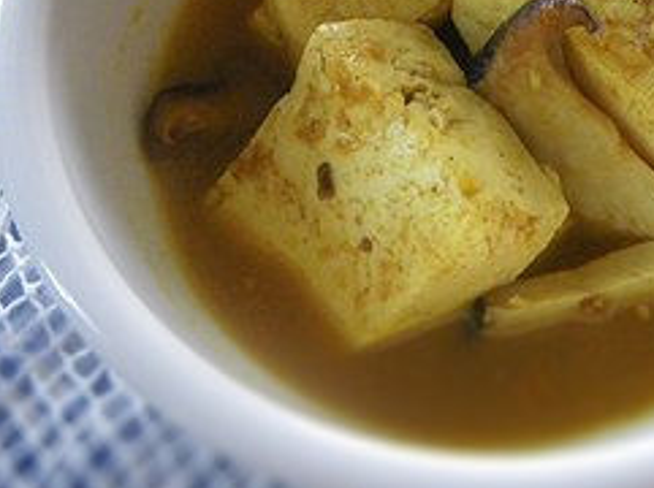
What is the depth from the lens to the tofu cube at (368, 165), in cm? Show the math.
Opposite edges: (308, 38), (532, 264)
True size across the view ≈ 5.9 cm
Apparent size = sqrt((532 - 308)^2 + (264 - 38)^2) = 318 px
Focal length ≈ 1070 px
Depth = focal length * true size / apparent size = 1070 * 5.9 / 318 = 19.9 cm
